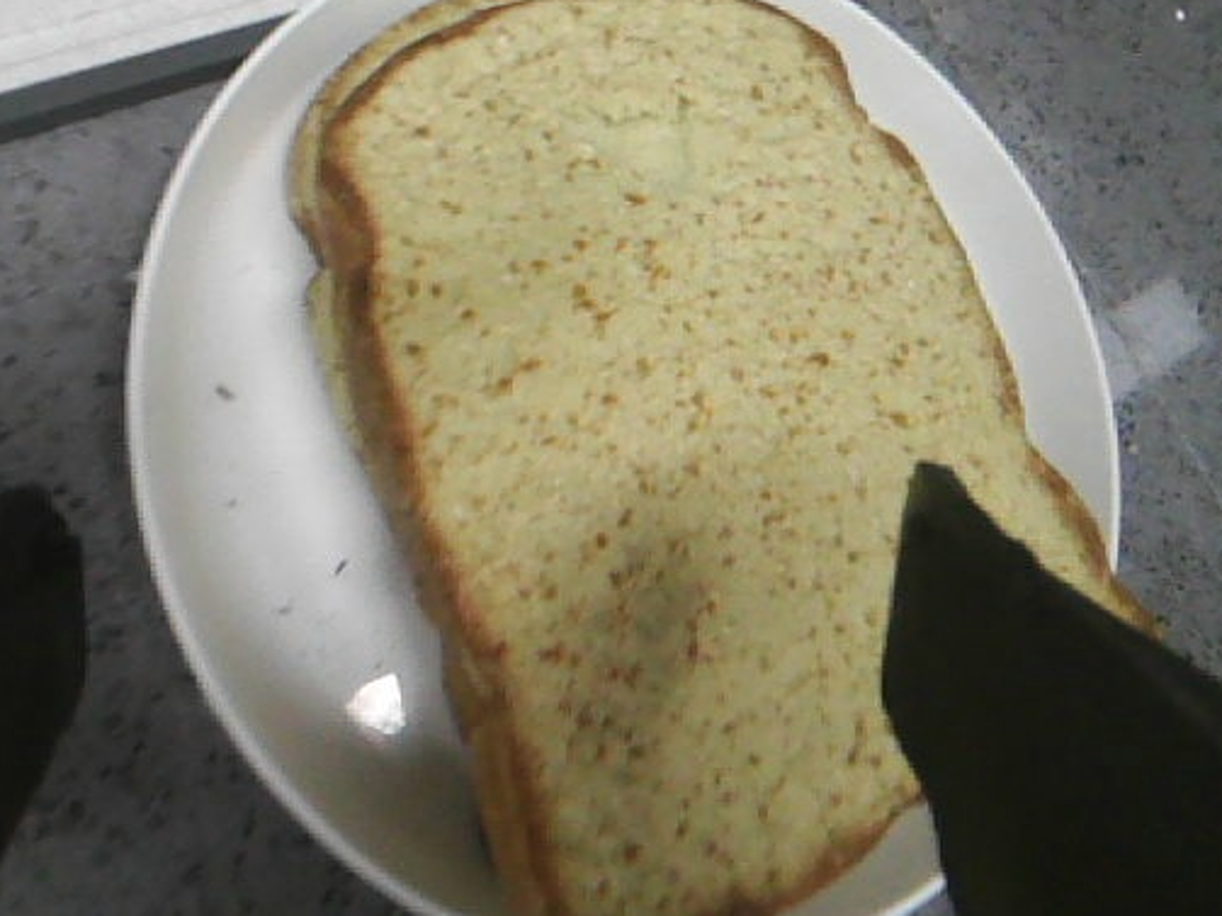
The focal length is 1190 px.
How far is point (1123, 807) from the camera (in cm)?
7.5
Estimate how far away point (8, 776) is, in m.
0.088
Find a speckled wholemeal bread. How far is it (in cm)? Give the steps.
Pixel: (666, 426)
Opposite edges: (447, 4), (869, 847)
Apparent size = √((869 - 447)² + (847 - 4)²) = 943 px
True size ≈ 14.6 cm
Distance from the camera = focal length · true size / apparent size = 1190 · 14.6 / 943 = 18.4 cm
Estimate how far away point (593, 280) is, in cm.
18.3
